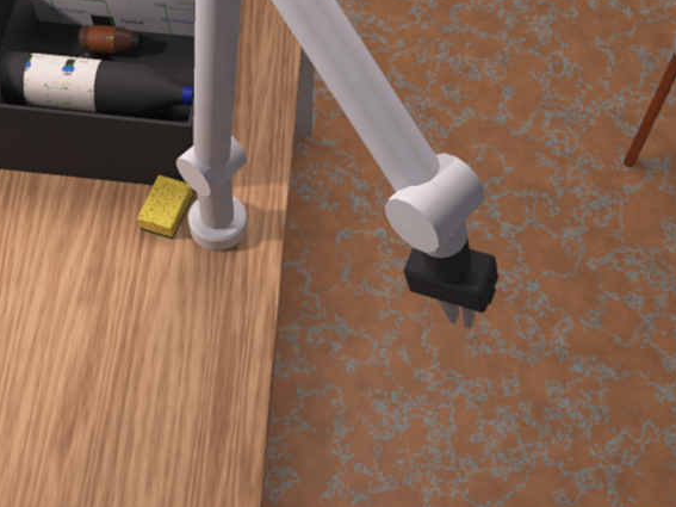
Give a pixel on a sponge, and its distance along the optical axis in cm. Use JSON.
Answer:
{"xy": [165, 206], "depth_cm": 167.2}

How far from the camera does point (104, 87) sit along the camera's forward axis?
5.667ft

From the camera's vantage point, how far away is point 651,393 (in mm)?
2455

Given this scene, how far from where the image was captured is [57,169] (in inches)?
67.77

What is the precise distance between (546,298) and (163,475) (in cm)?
132.3

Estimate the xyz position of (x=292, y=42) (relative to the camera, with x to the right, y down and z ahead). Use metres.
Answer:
(-0.080, -0.375, 1.898)

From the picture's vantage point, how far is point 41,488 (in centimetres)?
147.3

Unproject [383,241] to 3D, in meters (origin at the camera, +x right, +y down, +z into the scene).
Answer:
(0.111, -0.029, 2.630)

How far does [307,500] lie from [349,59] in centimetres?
144.5

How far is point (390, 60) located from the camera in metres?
2.923

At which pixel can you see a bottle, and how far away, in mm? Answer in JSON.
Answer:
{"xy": [109, 39], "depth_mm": 1823}

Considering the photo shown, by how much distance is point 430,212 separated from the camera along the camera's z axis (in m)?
1.037

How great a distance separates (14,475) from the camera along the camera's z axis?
58.28 inches

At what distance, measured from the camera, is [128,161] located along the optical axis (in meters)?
1.681
